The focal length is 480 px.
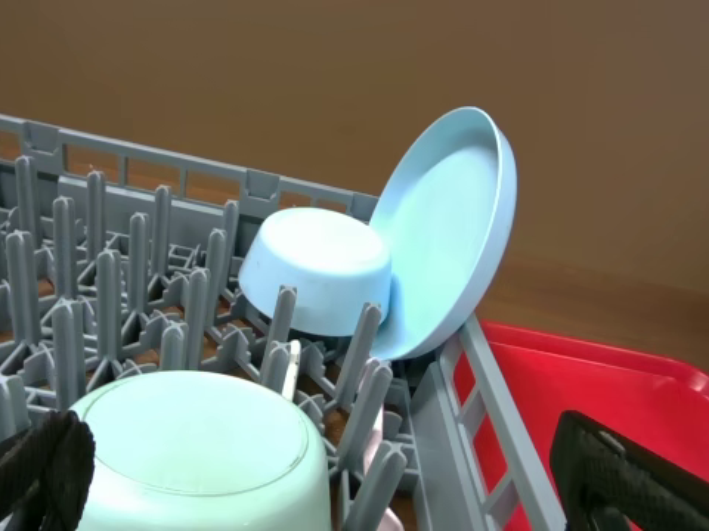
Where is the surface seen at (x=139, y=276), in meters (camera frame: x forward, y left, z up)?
(0.329, 0.152, -0.008)

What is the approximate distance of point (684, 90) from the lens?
0.569m

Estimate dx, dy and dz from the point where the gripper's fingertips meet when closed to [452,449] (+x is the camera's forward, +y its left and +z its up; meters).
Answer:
(0.159, -0.058, -0.063)

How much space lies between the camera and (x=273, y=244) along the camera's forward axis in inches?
12.70

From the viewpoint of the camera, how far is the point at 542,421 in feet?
1.233

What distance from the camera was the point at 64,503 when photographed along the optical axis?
83mm

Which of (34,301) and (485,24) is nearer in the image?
(34,301)

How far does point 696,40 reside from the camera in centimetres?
54.4

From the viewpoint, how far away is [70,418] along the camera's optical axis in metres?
0.086

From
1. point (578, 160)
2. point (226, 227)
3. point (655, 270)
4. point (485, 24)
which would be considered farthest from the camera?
point (655, 270)

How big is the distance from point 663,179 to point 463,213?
1.446 ft

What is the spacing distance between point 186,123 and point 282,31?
15.4cm

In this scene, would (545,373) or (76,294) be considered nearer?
(76,294)

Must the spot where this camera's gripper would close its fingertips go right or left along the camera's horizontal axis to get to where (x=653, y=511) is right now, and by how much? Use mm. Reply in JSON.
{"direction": "right", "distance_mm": 49}

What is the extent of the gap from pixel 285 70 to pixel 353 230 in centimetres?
27.4

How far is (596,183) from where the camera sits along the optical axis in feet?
2.030

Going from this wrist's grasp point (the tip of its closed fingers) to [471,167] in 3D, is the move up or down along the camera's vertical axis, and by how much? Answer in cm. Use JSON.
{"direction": "up", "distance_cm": 10.1}

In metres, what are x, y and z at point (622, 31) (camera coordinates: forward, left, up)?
(0.535, -0.290, 0.254)

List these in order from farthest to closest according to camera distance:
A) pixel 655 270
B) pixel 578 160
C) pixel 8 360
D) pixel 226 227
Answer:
pixel 655 270, pixel 578 160, pixel 226 227, pixel 8 360

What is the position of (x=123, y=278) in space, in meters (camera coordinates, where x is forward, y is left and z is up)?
(0.374, 0.186, -0.010)

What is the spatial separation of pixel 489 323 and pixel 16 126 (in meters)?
0.448

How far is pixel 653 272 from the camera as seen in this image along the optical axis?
0.688 meters

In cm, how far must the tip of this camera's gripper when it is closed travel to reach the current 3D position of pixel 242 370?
24.7

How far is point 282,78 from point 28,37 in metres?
0.284

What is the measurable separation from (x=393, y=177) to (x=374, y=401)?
220mm

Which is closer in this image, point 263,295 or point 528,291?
point 263,295

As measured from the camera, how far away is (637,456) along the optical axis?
7.5 centimetres
